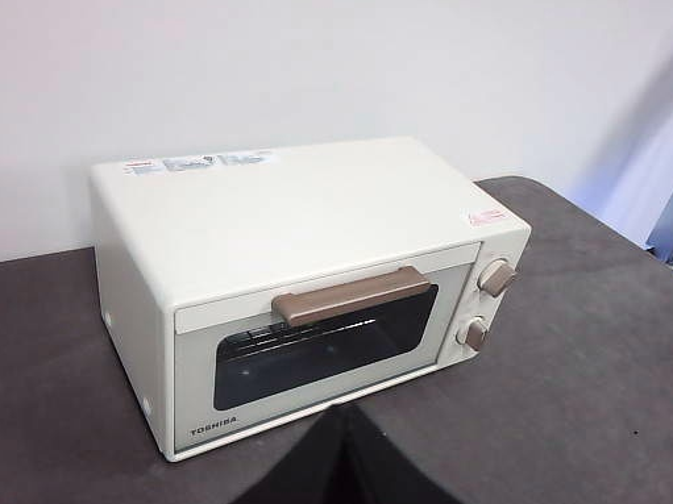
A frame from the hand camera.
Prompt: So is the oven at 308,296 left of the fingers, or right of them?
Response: Left, judging by the image.

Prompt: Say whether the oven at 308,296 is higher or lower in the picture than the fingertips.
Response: In the picture, the oven at 308,296 appears higher than the fingertips.

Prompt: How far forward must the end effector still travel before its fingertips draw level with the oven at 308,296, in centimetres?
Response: Roughly 32.6 centimetres.

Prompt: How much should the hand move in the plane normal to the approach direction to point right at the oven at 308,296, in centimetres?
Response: You'd move 2.8 centimetres to the left and 8.5 centimetres down.

